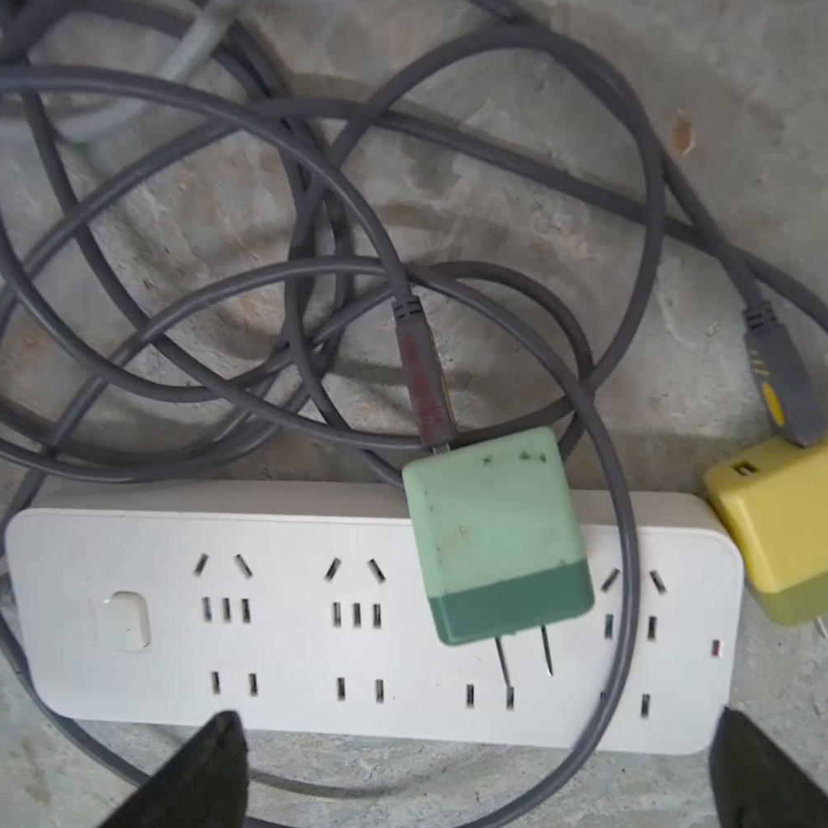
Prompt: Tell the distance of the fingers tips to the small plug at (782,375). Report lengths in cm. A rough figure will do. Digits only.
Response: 13

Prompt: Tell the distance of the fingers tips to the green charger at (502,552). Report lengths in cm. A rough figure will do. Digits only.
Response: 5

